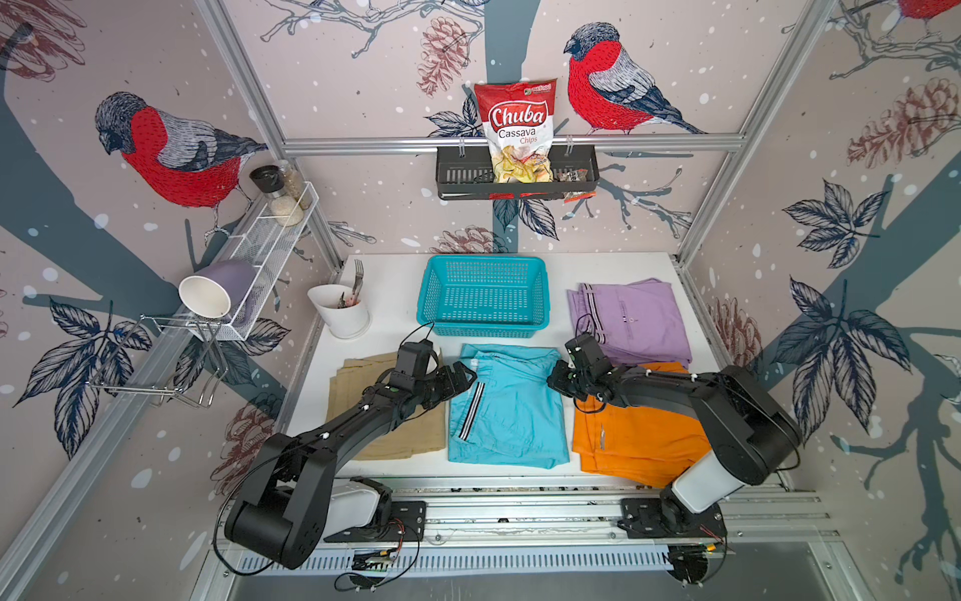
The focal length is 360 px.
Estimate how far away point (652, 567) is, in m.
0.701
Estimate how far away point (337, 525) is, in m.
0.540
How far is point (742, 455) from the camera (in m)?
0.452
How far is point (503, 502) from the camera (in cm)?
78.4
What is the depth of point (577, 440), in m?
0.851
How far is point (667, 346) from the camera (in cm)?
98.5
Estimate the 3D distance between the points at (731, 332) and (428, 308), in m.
0.868
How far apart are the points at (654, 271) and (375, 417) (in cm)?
100.7
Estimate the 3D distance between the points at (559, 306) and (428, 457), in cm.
55.6
